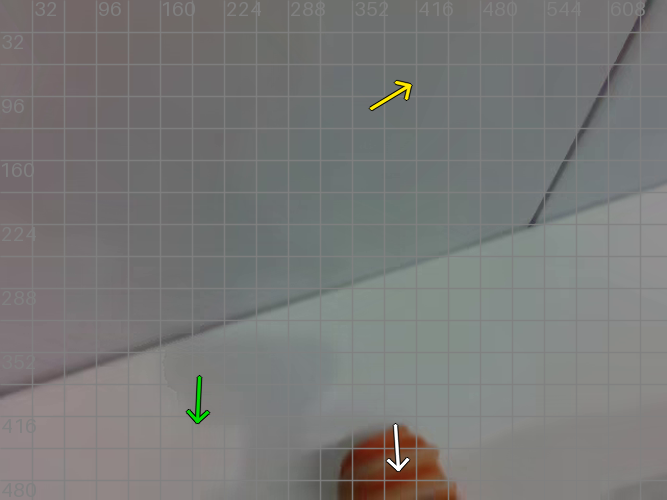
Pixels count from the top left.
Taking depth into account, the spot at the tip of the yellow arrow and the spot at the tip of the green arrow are 0.246 m apart.
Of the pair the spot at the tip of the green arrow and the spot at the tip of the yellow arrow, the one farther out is the spot at the tip of the green arrow.
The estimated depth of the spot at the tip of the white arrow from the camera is 0.339 m.
